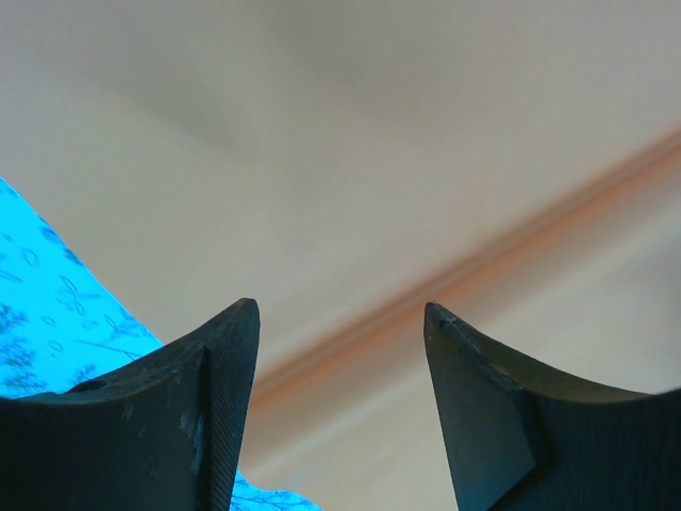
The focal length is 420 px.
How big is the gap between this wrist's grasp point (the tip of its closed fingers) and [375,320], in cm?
10.4

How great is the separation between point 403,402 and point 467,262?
107 mm

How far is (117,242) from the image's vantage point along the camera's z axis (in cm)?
19.7

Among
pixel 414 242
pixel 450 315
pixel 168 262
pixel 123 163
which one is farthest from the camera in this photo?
pixel 414 242

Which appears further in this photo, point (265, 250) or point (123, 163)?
point (265, 250)

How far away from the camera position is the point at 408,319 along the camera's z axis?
0.25 m

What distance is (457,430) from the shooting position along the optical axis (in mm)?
104

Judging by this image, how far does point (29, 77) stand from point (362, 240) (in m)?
0.16

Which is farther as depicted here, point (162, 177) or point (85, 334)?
point (85, 334)

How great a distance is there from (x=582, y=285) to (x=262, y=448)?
237 mm

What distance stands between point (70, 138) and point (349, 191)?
0.13 m

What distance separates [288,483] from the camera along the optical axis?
0.29m

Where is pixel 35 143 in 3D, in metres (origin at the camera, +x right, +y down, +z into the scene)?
(-0.127, -0.048, 0.174)

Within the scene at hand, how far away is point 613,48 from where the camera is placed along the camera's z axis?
0.21 meters

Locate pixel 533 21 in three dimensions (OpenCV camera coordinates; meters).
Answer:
(0.095, -0.113, 0.200)

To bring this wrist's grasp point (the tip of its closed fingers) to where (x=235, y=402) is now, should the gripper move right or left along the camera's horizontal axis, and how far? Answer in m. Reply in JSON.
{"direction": "left", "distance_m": 0.030}

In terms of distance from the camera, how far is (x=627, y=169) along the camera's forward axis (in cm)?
24.6

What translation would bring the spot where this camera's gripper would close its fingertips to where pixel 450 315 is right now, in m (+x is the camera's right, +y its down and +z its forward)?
(0.033, -0.001, -0.025)

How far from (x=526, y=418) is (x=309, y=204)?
161 mm

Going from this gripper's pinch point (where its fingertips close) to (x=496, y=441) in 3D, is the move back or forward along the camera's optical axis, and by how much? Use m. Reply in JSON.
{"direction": "back", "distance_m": 0.071}

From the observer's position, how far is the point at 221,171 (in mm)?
195

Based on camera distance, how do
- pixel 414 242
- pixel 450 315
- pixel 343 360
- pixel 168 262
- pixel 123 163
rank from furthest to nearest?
pixel 343 360 → pixel 414 242 → pixel 168 262 → pixel 123 163 → pixel 450 315

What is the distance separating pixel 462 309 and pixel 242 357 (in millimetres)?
173

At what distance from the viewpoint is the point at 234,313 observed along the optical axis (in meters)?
0.13

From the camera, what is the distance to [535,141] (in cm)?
22.5

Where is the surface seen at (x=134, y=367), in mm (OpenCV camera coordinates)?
(-42, 23, 86)
